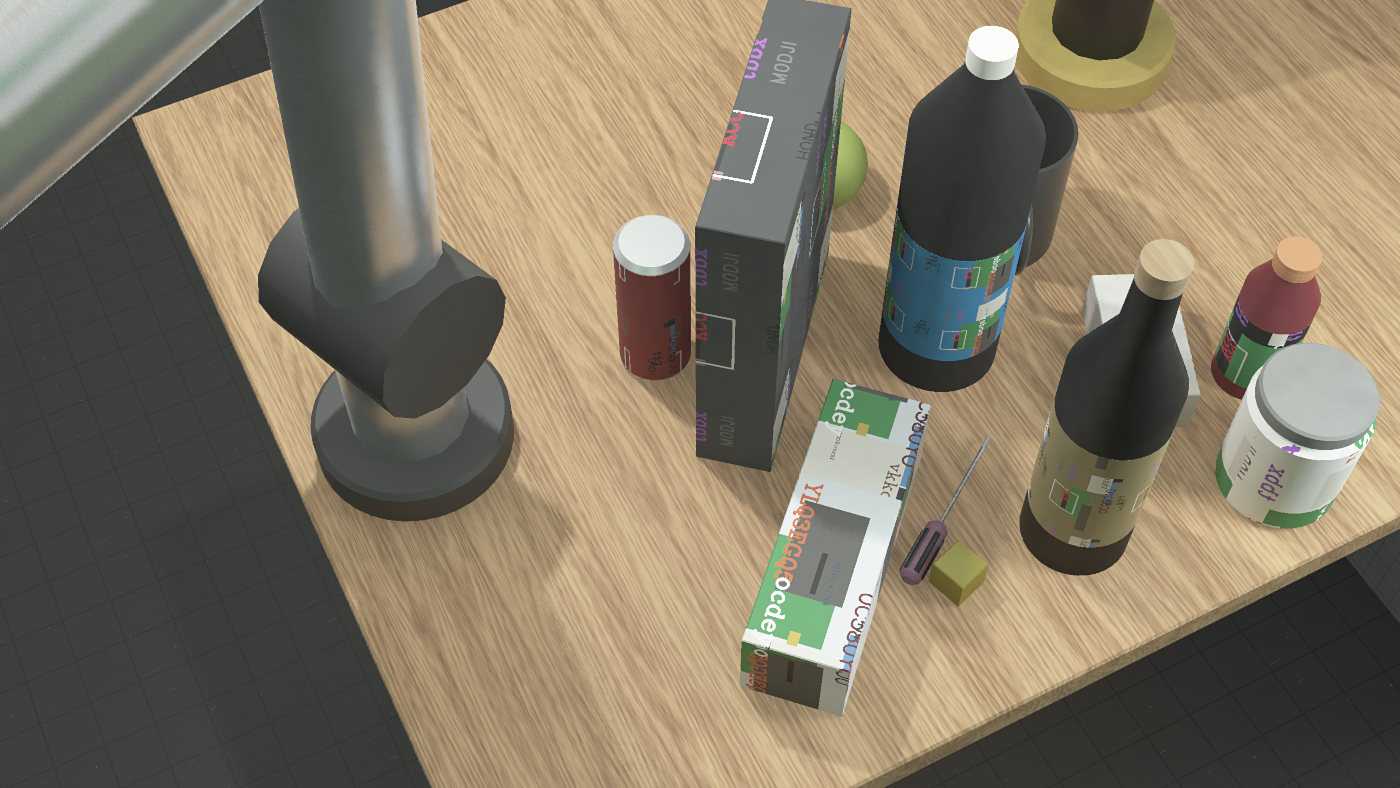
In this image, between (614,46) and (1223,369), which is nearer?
(1223,369)

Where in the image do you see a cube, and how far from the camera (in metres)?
[958,573], 1.197 metres

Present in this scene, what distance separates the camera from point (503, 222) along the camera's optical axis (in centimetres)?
140.1

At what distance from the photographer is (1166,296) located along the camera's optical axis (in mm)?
1001

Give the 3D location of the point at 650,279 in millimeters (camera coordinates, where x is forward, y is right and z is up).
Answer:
(1212, -34, 78)

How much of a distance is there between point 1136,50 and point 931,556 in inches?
19.61

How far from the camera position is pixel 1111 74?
1442 mm

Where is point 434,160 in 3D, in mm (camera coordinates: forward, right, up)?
(1437, -214, 188)

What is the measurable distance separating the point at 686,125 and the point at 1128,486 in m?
0.514

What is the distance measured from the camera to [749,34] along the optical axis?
59.69 inches

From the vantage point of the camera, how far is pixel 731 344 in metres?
1.155

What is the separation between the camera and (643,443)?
1.287 m

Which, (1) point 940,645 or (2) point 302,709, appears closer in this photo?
(1) point 940,645

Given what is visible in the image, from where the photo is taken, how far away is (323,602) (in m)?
2.051

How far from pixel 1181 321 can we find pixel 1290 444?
15.7 cm

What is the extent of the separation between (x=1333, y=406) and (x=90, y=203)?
174.8cm

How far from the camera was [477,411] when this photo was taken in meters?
1.260

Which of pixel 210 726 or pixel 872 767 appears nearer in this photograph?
pixel 872 767
